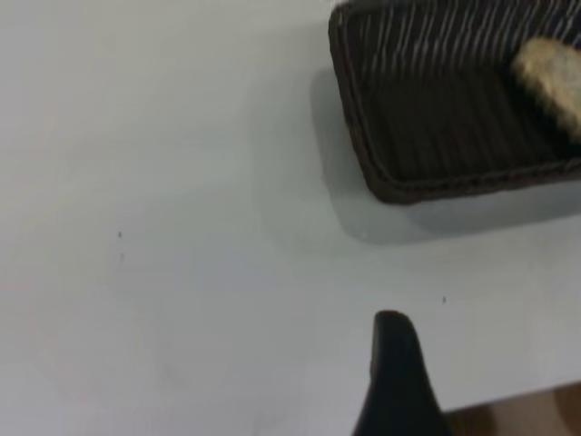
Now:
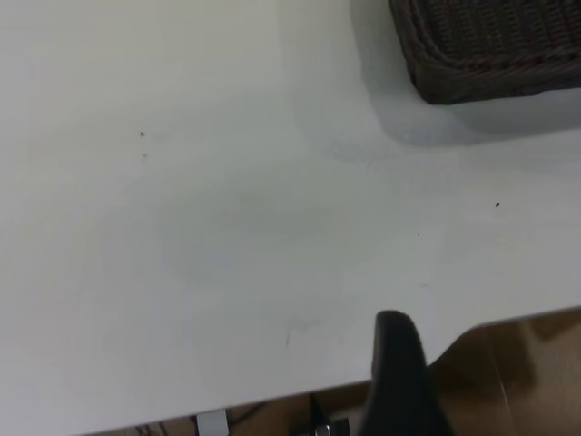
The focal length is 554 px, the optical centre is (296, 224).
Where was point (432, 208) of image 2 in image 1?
[386, 302]
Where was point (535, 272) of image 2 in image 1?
[478, 363]
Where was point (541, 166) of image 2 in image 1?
[482, 263]
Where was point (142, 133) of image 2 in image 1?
[118, 233]
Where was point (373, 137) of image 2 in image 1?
[333, 235]
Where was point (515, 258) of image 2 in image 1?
[460, 350]
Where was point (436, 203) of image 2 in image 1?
[389, 298]
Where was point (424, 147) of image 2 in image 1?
[378, 244]
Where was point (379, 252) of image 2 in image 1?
[339, 346]
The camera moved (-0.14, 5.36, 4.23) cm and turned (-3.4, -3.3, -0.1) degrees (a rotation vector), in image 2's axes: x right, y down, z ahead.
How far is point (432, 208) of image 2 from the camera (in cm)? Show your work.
Same point in image 1: (386, 302)
Lens distortion: small
Corrected for the turn = (386, 302) rotated by (3.4, 3.3, 0.1) degrees = (418, 270)
Parallax in y = 270 - 208 = 62 px
Pixels from centre = 270 - 224 = 46 px
Depth = (focal length × move down - pixels from centre × move ahead) / parallax = (554 × 5.36 - 46 × 4.23) / 62 = (2969.44 - 194.58) / 62 = 2774.86 / 62 = 44.8 cm
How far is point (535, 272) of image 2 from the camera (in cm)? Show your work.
Same point in image 1: (478, 363)
Lens distortion: small
Corrected for the turn = (478, 363) rotated by (3.4, 3.3, 0.1) degrees = (511, 331)
Parallax in y = 331 - 272 = 59 px
Pixels from centre = 331 - 224 = 107 px
Depth = (focal length × move down - pixels from centre × move ahead) / parallax = (554 × 5.36 - 107 × 4.23) / 59 = (2969.44 - 452.61) / 59 = 2516.83 / 59 = 42.7 cm
